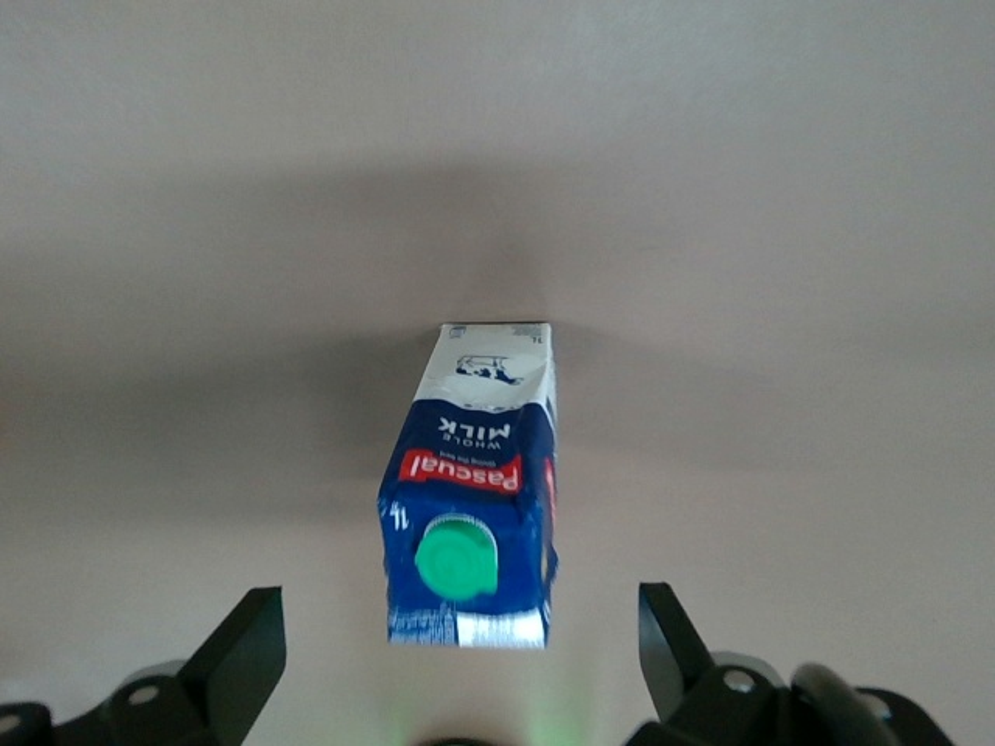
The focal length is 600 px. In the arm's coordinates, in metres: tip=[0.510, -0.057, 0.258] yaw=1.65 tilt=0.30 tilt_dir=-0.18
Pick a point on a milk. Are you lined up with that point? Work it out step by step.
Milk: at (474, 498)
Going straight down, the gripper lands at: (511, 306)
Error right in the image ≈ -0.006 m
Error up in the image ≈ -0.028 m
Image right, in the arm's axes = (cos(yaw), sin(yaw)) = (cos(1.65), sin(1.65)) = (-0.079, 0.997)
Image up, in the arm's axes = (-sin(yaw), cos(yaw)) = (-0.997, -0.079)
Move = error right × image right + error up × image up = -0.006 × (-0.079, 0.997) + (-0.028) × (-0.997, -0.079) = (0.028, -0.004) m
Target = tip + move = (0.510, -0.057) + (0.028, -0.004) = (0.538, -0.061) m
Distance to move = √(0.028² + (-0.004)²) = 0.028 m
Lined up (within 0.02 m)? 0.028 ≥ 0.02, so no
